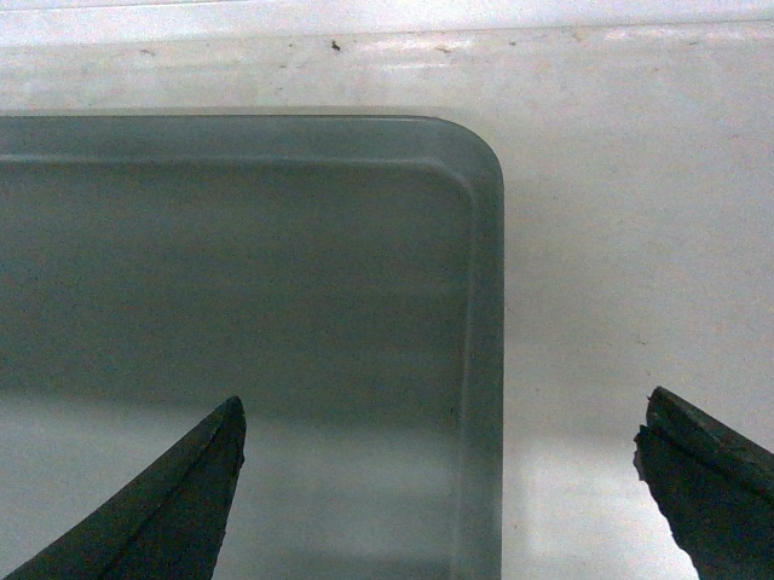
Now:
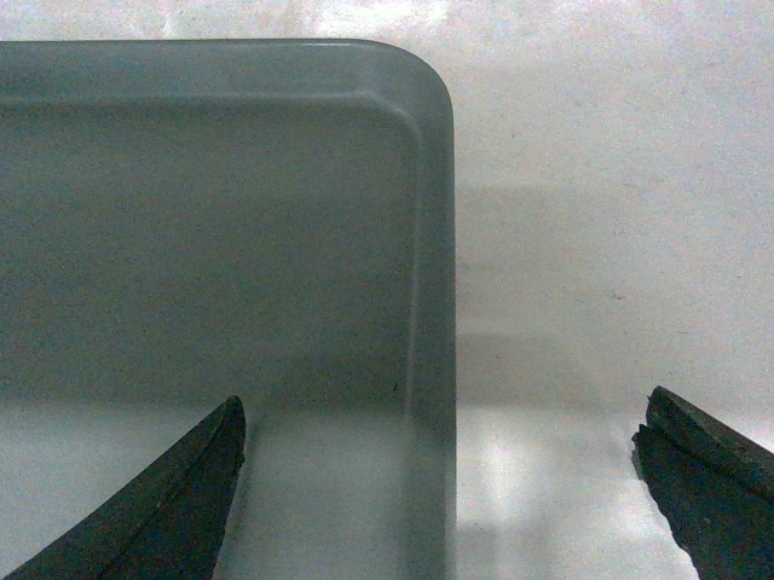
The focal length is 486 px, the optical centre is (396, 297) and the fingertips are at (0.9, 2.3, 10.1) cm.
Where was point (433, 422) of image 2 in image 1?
[484, 434]
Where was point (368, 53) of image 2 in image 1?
[431, 128]
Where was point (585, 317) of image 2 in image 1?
[612, 358]
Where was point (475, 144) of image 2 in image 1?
[520, 204]
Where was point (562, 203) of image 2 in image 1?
[595, 258]
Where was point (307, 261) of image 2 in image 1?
[366, 294]
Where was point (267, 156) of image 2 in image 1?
[339, 208]
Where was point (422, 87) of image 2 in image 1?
[478, 157]
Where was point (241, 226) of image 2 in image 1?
[309, 262]
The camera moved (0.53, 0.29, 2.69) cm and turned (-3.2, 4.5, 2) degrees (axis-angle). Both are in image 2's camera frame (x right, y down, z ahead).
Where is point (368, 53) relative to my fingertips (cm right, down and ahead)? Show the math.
Same point in image 1: (431, 128)
Lens distortion: small
With the camera's turn undone = (431, 128) rotated by (3.2, -4.5, -2) degrees = (387, 97)
Disparity in y = 97 - 53 = 44 px
Pixels from centre = 97 - 297 = -200 px
Depth = (focal length * move down - pixels from centre * move ahead) / disparity = (486 * 0.29 - (-200) * 2.69) / 44 = (140.94 - (-538)) / 44 = 678.94 / 44 = 15.4 cm
Right of the camera = (x - centre x) * depth / focal length = (368 - 396) * 15.4 / 486 = -0.9 cm
Down from the camera = (y - centre y) * depth / focal length = (53 - 297) * 15.4 / 486 = -7.7 cm
Offset = (right, down, depth) - fingertips = (-0.9, -7.7, 15.4) - (0.9, 2.3, 10.1) = (-1.8, -10.0, 5.3) cm
Would the fingertips close on that exact spot? no
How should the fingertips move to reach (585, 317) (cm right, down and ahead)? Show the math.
Same point in image 1: (612, 358)
Lens distortion: small
With the camera's turn undone = (612, 358) rotated by (3.2, -4.5, -2) degrees = (568, 322)
Disparity in x = 568 - 585 = -17 px
Pixels from centre = 568 - 396 = 172 px
Depth = (focal length * move right - pixels from centre * move ahead) / disparity = (486 * 0.53 - 172 * 2.69) / (-17) = (257.58 - 462.68) / (-17) = -205.1 / (-17) = 12.1 cm
Right of the camera = (x - centre x) * depth / focal length = (585 - 396) * 12.1 / 486 = 4.7 cm
Down from the camera = (y - centre y) * depth / focal length = (317 - 297) * 12.1 / 486 = 0.5 cm
Offset = (right, down, depth) - fingertips = (4.7, 0.5, 12.1) - (0.9, 2.3, 10.1) = (3.8, -1.8, 2.0) cm
Would the fingertips close on that exact spot? no
